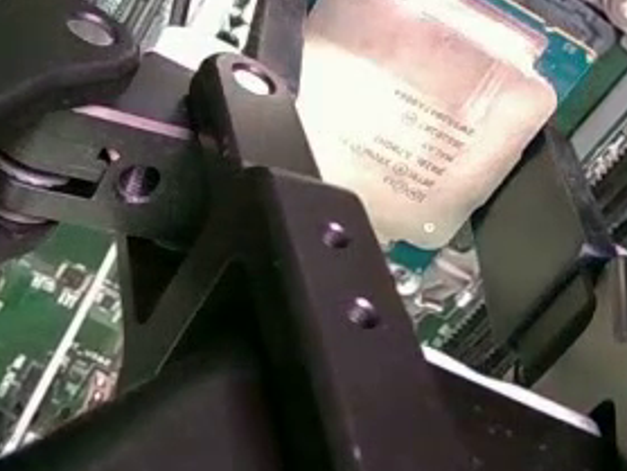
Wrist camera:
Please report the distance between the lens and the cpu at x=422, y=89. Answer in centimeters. ~14.7 centimeters.
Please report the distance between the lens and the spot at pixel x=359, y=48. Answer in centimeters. ~14.3 centimeters.
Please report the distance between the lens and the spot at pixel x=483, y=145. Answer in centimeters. ~15.3 centimeters.
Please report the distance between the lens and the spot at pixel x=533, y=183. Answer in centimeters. ~15.0 centimeters.
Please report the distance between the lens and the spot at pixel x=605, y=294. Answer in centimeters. ~12.2 centimeters.
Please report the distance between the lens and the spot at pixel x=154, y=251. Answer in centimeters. ~11.7 centimeters.
